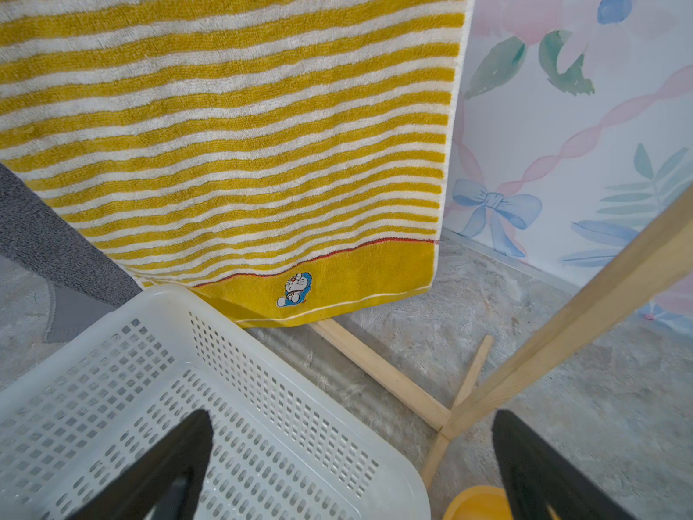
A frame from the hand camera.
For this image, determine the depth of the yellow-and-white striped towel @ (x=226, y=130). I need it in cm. About 22.2 centimeters
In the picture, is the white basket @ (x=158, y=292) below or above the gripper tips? Above
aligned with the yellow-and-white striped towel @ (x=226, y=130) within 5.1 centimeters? No
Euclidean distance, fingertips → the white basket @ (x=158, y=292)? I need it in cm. About 31.9 centimeters
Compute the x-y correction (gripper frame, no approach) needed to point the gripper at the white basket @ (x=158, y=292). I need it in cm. Left 22.1 centimeters / down 9.0 centimeters
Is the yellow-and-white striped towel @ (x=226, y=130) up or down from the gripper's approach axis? Up
